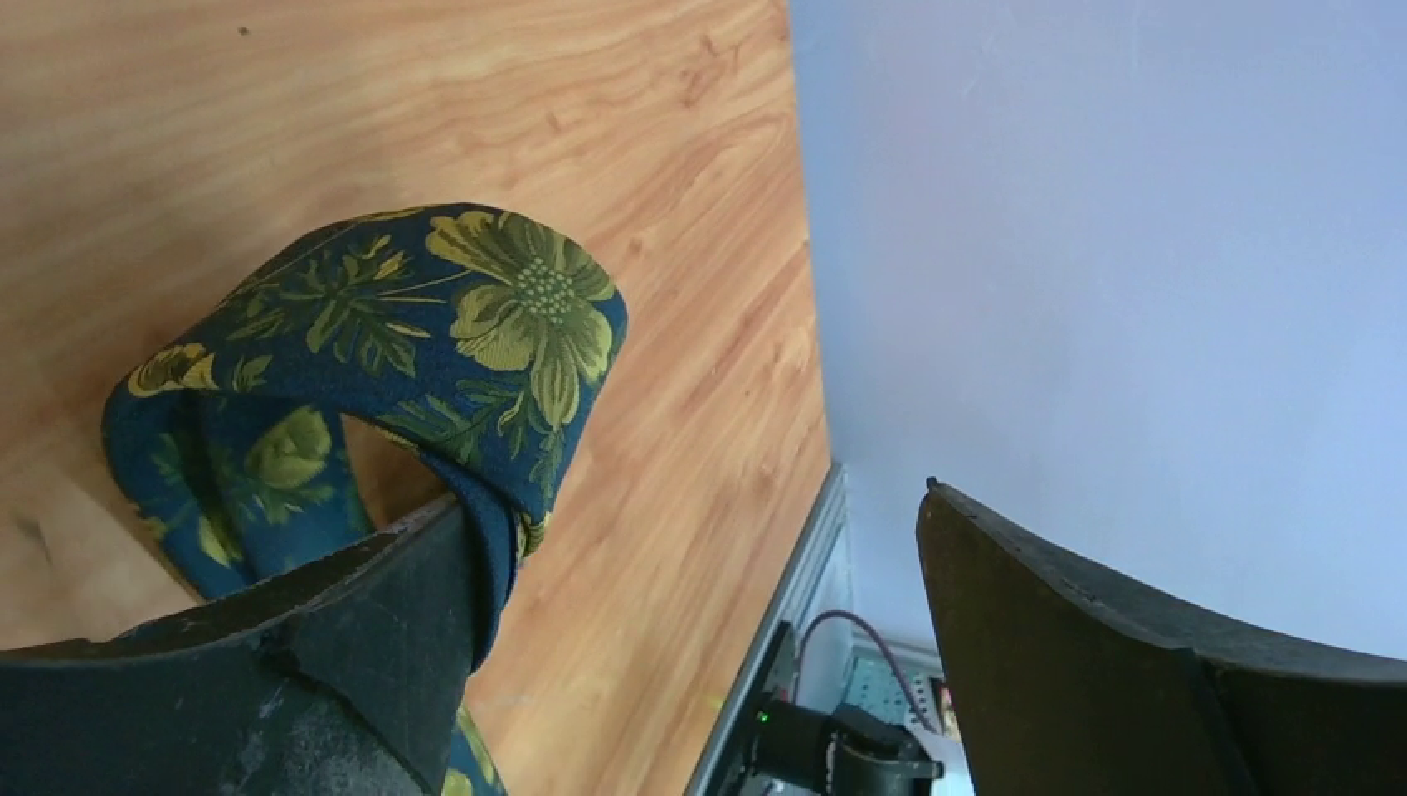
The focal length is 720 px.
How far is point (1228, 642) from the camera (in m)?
0.068
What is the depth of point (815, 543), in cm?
72.5
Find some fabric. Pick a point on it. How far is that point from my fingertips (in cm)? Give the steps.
Where the fingertips would meet: at (709, 489), depth ≈ 14.9 cm
Fabric: at (427, 322), depth ≈ 13.3 cm
Ahead = object depth - fingertip depth = 13.3 - 14.9 = -1.6 cm
Right of the fingertips ≈ -5.2 cm
Down from the fingertips ≈ -3.3 cm
Distance = √(ahead² + right² + down²) = √((-1.6)² + (-5.2)² + (-3.3)²) = 6.4 cm
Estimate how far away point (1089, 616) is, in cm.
8.1
